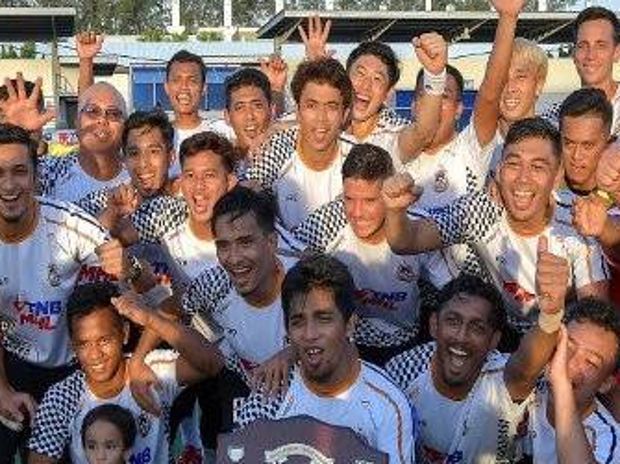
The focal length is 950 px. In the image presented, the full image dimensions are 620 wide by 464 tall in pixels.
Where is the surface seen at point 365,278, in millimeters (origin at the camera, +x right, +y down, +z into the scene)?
(288, 245, 4944)

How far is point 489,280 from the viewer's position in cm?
474

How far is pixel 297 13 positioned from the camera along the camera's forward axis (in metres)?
34.0

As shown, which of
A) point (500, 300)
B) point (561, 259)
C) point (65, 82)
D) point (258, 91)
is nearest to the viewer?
point (561, 259)

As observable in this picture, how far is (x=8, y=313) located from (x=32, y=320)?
13 cm

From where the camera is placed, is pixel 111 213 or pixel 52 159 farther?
pixel 52 159

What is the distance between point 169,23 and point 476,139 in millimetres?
72741

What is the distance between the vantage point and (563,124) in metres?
5.00

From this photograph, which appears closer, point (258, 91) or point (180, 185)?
point (180, 185)

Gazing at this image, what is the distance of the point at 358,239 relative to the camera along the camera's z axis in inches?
192

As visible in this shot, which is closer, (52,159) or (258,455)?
(258,455)

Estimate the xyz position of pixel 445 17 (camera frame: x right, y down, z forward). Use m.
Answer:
(4.52, -7.09, 32.82)

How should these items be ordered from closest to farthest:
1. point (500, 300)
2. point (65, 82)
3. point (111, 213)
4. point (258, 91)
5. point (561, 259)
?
point (561, 259), point (500, 300), point (111, 213), point (258, 91), point (65, 82)

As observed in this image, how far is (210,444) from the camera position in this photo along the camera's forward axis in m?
5.24

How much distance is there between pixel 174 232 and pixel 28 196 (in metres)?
0.80

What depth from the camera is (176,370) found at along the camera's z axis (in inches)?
178

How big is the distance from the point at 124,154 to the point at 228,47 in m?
32.4

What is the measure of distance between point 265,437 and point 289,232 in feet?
6.65

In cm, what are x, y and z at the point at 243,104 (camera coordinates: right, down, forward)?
(-44, -84, 651)

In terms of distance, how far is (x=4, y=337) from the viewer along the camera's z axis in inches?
198

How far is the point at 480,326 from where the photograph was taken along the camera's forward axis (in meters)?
3.97

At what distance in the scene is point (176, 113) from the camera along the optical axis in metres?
7.30

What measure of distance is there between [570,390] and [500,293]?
1.17 m
